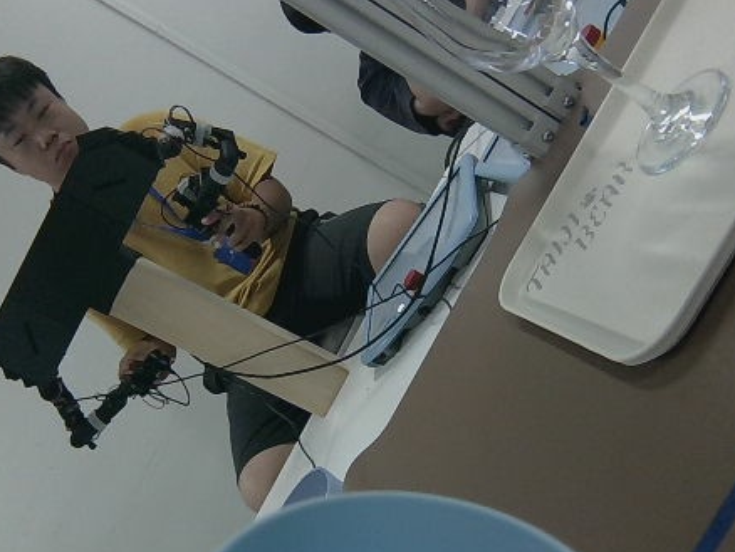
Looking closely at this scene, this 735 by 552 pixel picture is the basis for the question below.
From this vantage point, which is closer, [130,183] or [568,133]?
[568,133]

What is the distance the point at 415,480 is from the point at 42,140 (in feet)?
4.35

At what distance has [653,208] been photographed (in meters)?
0.47

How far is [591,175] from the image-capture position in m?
0.56

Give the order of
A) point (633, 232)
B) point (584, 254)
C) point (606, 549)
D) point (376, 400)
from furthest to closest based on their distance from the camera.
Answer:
point (376, 400), point (584, 254), point (633, 232), point (606, 549)

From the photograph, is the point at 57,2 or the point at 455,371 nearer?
the point at 455,371

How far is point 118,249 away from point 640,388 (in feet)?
3.21

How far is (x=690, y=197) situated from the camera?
1.445 ft

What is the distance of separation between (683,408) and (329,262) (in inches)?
47.66

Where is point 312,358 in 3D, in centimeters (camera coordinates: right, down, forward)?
(-9.0, 13.6, 128.5)

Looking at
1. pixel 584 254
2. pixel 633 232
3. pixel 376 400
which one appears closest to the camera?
pixel 633 232

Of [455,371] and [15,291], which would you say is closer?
[455,371]

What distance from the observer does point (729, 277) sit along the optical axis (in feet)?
1.25

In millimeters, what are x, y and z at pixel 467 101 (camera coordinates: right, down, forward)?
(81, -142, 652)

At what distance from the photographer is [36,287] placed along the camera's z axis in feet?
3.90

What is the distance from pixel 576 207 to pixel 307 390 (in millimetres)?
802

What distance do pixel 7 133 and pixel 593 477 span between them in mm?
1467

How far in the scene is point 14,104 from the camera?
1.51 metres

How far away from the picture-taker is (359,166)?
256.6 centimetres

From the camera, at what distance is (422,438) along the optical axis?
60.8 cm

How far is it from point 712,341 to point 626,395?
5.4 centimetres

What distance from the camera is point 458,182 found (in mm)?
1155

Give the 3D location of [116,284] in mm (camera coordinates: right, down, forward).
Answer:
(-398, 13, 1223)
